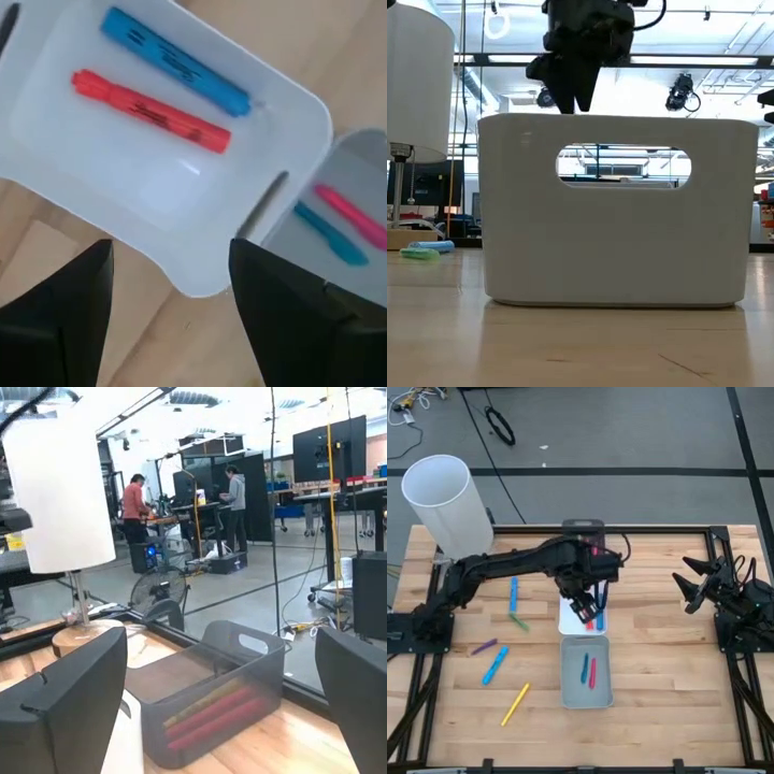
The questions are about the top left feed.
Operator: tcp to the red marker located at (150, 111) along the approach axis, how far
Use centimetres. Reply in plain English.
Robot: Moving straight along its axis, the tool tip reaches the level of the red marker located at (150, 111) after 15.8 cm.
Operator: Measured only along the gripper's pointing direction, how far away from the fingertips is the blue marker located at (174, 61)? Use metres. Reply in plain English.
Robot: Looking down the gripper's axis, the fingertips are behind the blue marker located at (174, 61) by 0.160 m.
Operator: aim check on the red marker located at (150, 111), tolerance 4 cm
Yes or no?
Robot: Yes
